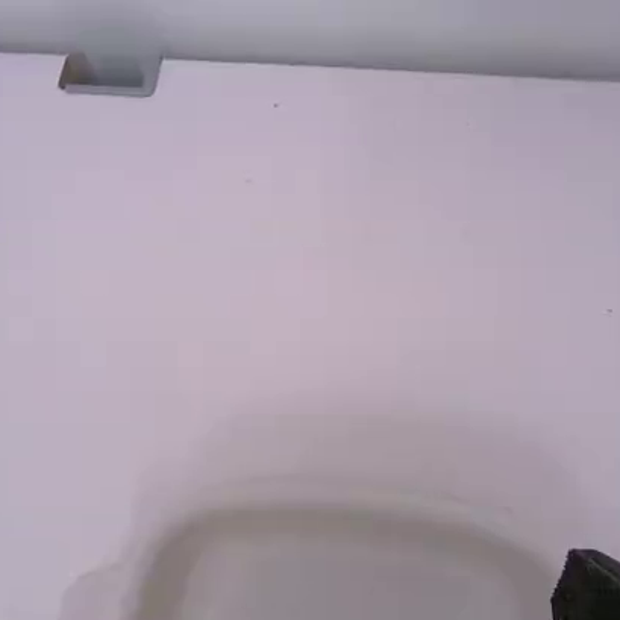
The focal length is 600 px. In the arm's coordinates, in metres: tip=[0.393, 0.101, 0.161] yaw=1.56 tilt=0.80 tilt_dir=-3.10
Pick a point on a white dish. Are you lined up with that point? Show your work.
White dish: pixel (346, 608)
Spot straight below the gripper: (300, 585)
Error right in the image ≈ 0.021 m
Error up in the image ≈ -0.011 m
Image right, in the arm's axes = (cos(yaw), sin(yaw)) = (cos(1.56), sin(1.56)) = (0.011, 1.000)
Image up, in the arm's axes = (-sin(yaw), cos(yaw)) = (-1.000, 0.011)
Move = error right · image right + error up · image up = 0.021 · (0.011, 1.000) + (-0.011) · (-1.000, 0.011) = (0.011, 0.021) m
New position = tip + move = (0.393, 0.101) + (0.011, 0.021) = (0.404, 0.122) m
Length of the move = √(0.011² + 0.021²) = 0.024 m
Lined up (within 0.02 m)? 0.024 ≥ 0.02, so no
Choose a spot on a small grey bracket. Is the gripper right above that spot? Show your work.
Small grey bracket: pixel (111, 73)
Spot straight below the gripper: (300, 585)
Error right in the image ≈ -0.119 m
Error up in the image ≈ 0.323 m
Image right, in the arm's axes = (cos(yaw), sin(yaw)) = (cos(1.56), sin(1.56)) = (0.011, 1.000)
Image up, in the arm's axes = (-sin(yaw), cos(yaw)) = (-1.000, 0.011)
Move = error right · image right + error up · image up = -0.119 · (0.011, 1.000) + 0.323 · (-1.000, 0.011) = (-0.324, -0.115) m
New position = tip + move = (0.393, 0.101) + (-0.324, -0.115) = (0.069, -0.014) m
Length of the move = √((-0.324)² + (-0.115)²) = 0.344 m
Lined up (within 0.02 m)? 0.344 ≥ 0.02, so no
